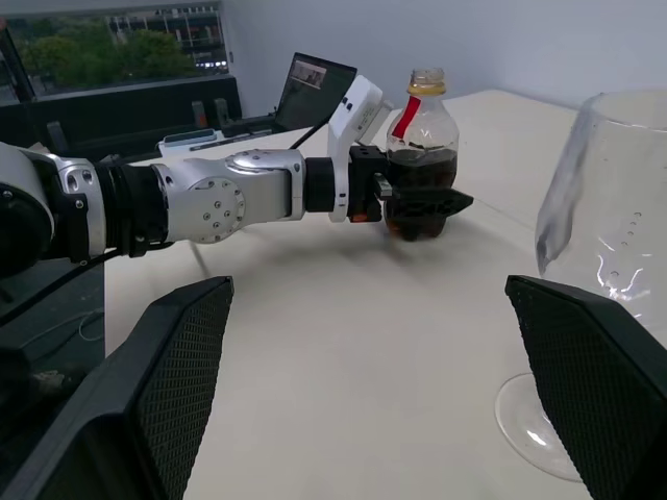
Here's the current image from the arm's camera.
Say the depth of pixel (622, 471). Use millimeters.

64 millimeters

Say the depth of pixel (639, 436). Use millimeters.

61 millimeters

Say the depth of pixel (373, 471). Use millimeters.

218 millimeters

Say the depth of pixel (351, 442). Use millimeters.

233 millimeters

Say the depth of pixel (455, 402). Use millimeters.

248 millimeters

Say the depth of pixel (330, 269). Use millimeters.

370 millimeters

